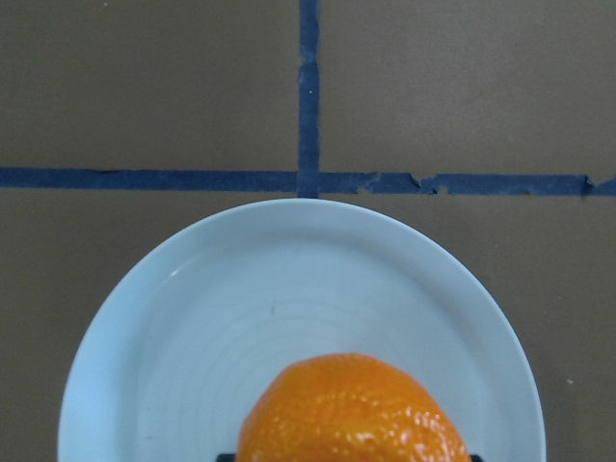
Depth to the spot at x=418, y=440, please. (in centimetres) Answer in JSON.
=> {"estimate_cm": 13.6}
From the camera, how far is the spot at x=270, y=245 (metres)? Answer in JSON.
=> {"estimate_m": 0.193}
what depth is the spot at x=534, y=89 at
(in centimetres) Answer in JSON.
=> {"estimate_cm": 20.7}
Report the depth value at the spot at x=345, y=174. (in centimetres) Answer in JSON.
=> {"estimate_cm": 20.6}
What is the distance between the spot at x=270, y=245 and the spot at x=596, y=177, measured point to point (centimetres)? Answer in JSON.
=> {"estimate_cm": 15.0}
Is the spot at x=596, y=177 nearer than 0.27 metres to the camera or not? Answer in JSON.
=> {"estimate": true}
